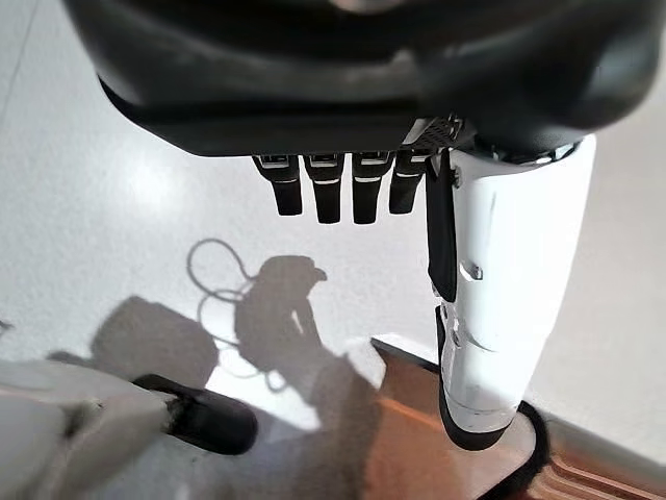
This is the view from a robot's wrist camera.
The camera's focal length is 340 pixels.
At what distance from the camera does point x=60, y=88 appear (centimetres)?
Answer:
57.3
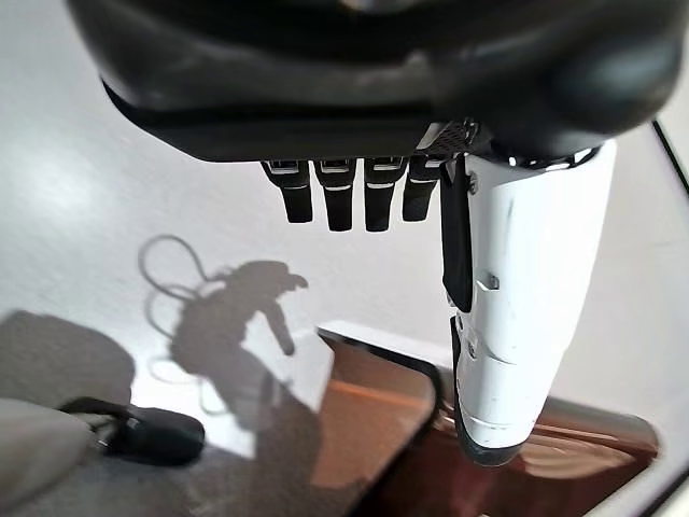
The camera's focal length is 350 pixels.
At what distance from the camera does point x=214, y=379 appear (centimetres)?
Answer:
52.1
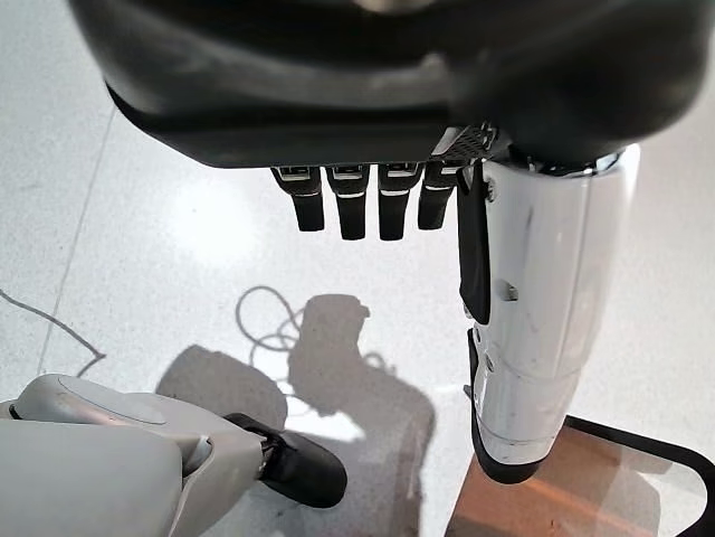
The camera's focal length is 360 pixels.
At what distance from the camera does point x=472, y=451 appear (centimetres)?
Answer:
52.2
